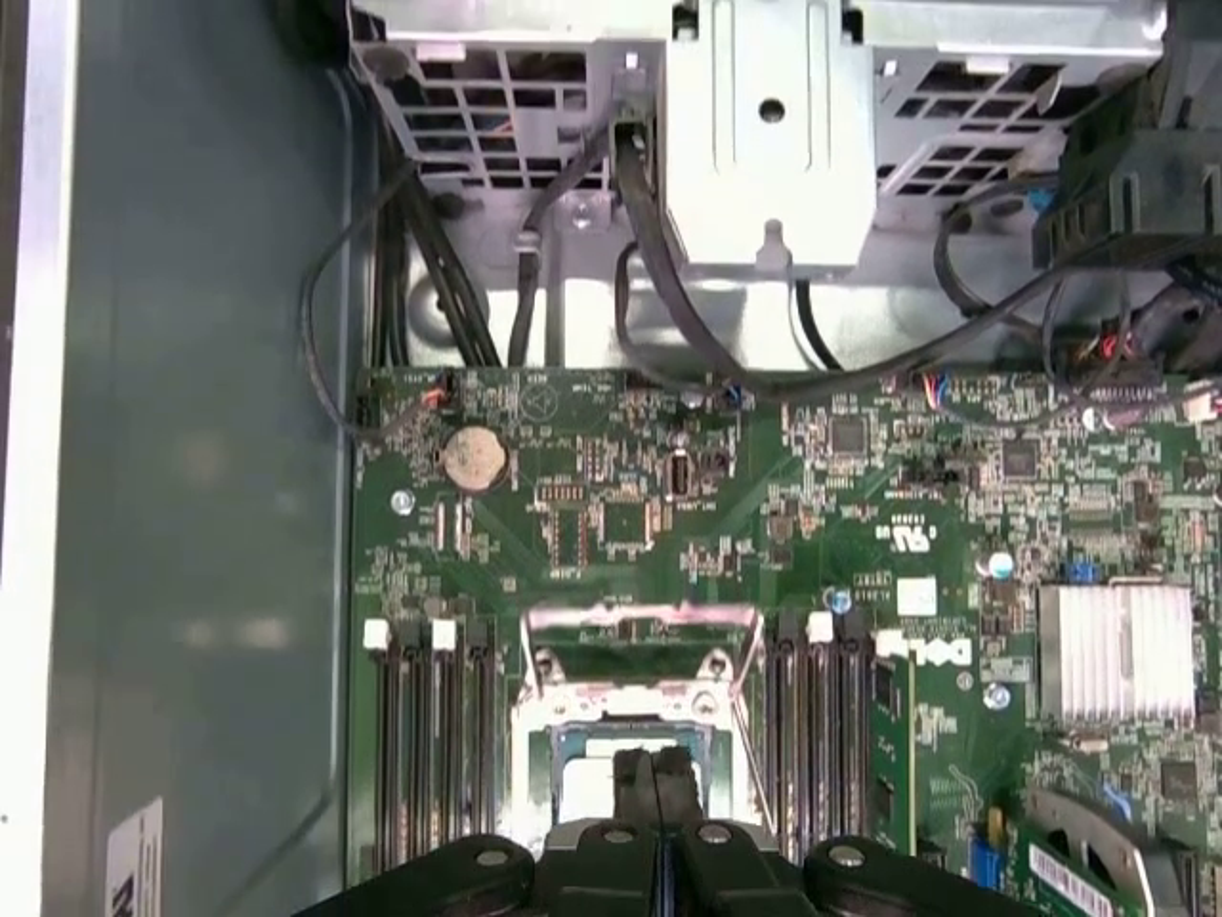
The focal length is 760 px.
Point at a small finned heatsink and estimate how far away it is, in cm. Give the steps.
Pixel: (1117, 648)
Edge pixels: (1041, 654), (1192, 647)
Size in pixels = sqrt((1192 - 1041)^2 + (654 - 647)^2) = 151 px
True size: about 4.8 cm
Depth = focal length * true size / size in pixels = 760 * 4.8 / 151 = 24.2 cm
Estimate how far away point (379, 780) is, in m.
0.239
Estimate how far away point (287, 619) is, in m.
0.201
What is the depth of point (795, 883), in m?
0.098
